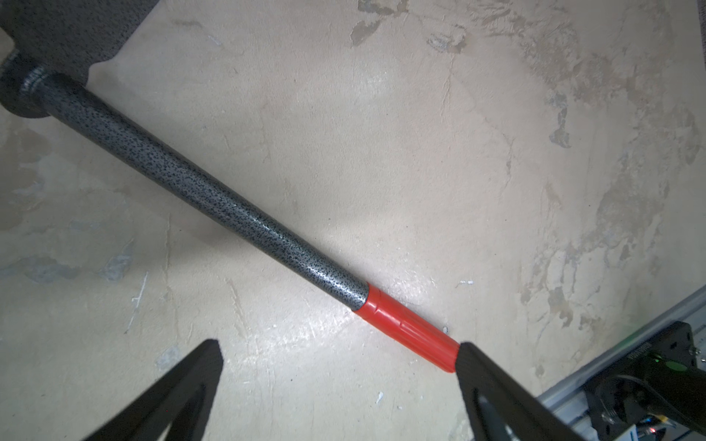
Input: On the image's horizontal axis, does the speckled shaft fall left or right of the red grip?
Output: Left
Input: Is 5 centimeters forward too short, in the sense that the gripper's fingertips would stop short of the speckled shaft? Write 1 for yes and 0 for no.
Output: 1
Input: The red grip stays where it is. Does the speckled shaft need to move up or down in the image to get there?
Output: Down
